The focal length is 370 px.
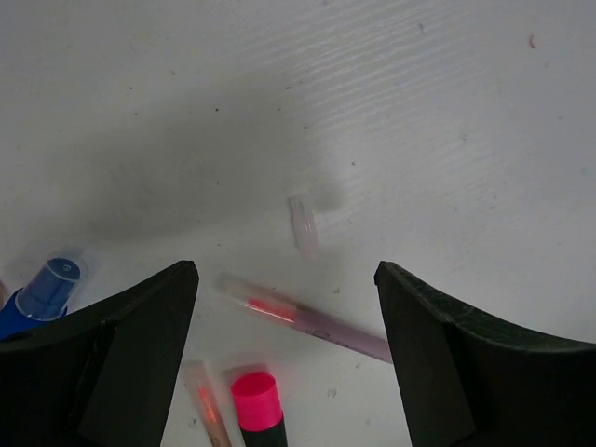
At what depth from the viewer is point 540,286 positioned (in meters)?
0.225

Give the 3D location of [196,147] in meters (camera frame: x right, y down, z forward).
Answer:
(-0.043, -0.034, 0.151)

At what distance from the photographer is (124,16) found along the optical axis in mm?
126

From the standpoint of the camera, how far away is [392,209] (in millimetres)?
181

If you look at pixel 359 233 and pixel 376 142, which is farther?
pixel 359 233

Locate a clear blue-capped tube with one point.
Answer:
(51, 284)

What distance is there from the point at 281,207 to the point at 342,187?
0.098 feet

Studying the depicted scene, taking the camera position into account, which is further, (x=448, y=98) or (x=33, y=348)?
(x=448, y=98)

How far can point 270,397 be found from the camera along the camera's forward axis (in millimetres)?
209

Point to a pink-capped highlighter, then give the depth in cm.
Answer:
(256,401), 20.7 cm

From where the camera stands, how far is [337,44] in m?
0.142

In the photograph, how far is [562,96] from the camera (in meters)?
0.169

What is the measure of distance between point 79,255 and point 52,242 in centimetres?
1.2

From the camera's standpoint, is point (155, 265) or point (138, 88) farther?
point (155, 265)

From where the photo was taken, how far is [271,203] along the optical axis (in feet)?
0.553

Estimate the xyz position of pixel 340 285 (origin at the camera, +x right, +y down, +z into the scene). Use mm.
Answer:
(21, 31, 198)

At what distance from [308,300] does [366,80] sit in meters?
0.113

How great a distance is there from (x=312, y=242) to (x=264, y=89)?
0.075m

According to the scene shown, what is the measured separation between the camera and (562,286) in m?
0.229
